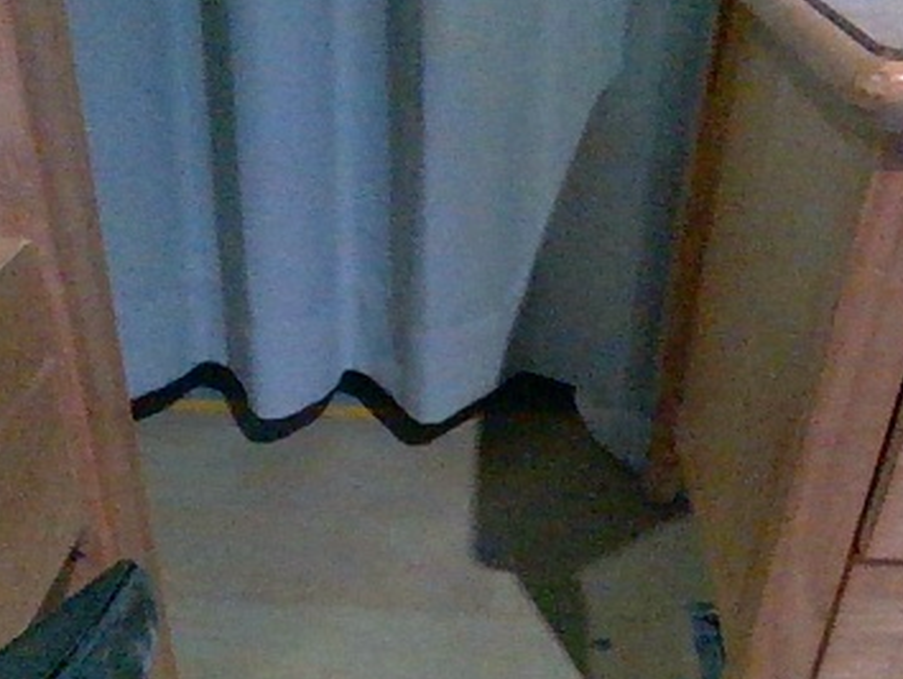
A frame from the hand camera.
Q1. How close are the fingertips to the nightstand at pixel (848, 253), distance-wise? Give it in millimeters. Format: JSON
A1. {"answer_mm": 355}

